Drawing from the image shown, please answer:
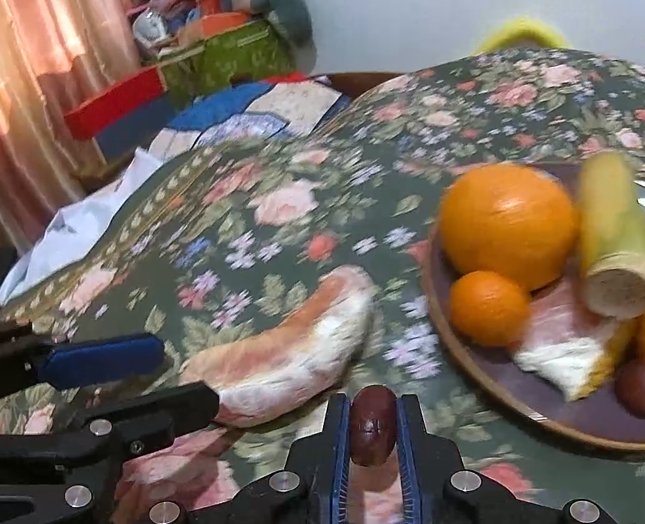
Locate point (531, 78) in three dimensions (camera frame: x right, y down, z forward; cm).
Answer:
(26.9, -25.9, 42.7)

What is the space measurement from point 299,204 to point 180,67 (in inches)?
57.01

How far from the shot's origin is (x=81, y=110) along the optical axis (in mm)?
788

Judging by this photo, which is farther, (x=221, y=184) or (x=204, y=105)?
(x=204, y=105)

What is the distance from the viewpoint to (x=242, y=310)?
0.194 m

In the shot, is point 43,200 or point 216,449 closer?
point 216,449

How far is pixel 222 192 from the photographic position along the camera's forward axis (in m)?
0.283

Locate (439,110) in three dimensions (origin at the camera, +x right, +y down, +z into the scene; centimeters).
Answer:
(13.8, -19.2, 44.1)

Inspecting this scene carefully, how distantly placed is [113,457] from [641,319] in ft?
0.633

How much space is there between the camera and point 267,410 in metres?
0.137

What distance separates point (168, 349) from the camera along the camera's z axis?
6.71 inches

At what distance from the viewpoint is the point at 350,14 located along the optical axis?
1318 millimetres

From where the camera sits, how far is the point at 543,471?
10.6cm

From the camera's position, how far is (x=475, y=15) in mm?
1081

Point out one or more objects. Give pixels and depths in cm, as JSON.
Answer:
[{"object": "brown plate", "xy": [568, 431], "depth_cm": 10.5}, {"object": "small dark red fruit", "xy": [372, 425], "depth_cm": 10.0}]

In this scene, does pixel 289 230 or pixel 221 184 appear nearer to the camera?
pixel 289 230

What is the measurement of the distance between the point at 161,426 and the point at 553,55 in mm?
616

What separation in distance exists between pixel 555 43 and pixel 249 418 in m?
1.406
